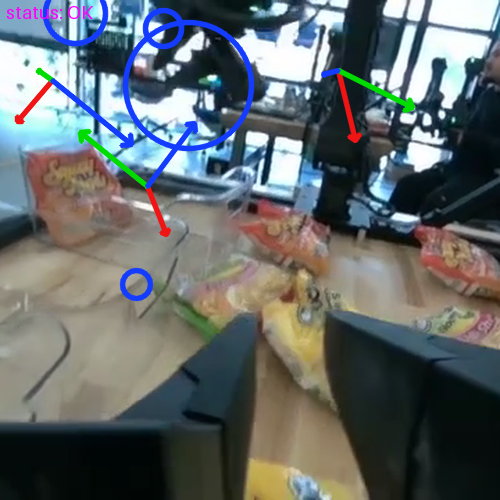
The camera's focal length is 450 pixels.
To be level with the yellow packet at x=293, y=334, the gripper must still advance 21.3 cm.
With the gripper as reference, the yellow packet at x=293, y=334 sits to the right.
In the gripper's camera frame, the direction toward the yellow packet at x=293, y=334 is down.
